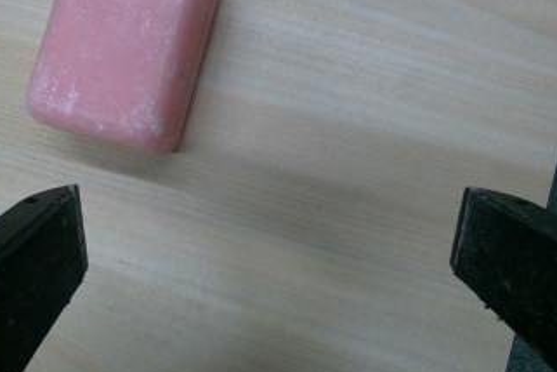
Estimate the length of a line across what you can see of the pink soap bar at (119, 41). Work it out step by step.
True size ≈ 5.3 cm
Edge pixels: (50, 22), (199, 63)
Apparent size = √((199 - 50)² + (63 - 22)²) = 155 px
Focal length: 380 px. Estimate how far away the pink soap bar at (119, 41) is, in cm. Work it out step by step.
Depth = focal length · true size / apparent size = 380 · 5.3 / 155 = 13.0 cm
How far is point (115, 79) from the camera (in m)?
0.125
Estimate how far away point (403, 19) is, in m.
0.145
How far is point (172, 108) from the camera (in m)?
0.128
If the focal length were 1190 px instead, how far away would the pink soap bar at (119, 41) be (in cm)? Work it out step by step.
Depth = focal length · true size / apparent size = 1190 · 5.3 / 155 = 40.7 cm
